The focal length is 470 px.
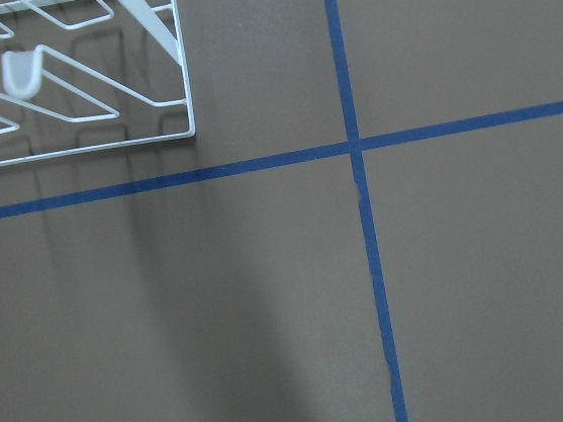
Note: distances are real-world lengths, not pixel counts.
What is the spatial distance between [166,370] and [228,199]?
0.505 feet

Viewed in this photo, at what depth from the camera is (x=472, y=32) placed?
36.6 cm

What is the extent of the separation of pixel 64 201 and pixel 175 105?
0.404ft

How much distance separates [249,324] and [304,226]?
3.69 inches

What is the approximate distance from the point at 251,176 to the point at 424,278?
0.533 ft

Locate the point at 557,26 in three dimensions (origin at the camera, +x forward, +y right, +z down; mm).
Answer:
(363, 214, -143)

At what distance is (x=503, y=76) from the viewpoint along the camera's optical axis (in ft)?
1.203

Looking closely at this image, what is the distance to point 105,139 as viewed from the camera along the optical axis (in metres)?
0.383

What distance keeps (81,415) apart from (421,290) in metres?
0.306

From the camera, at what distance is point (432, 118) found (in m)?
0.371

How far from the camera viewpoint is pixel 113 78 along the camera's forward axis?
1.245 ft

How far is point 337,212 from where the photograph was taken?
0.379m

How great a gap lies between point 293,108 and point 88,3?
0.187 meters

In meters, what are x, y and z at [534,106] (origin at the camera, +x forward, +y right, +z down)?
(0.368, 0.198, -0.082)

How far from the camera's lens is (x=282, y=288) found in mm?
384

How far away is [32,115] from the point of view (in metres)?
0.384

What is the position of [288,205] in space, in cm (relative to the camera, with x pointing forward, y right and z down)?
(38.0, 0.6, -0.4)

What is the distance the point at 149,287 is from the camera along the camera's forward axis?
0.389 meters
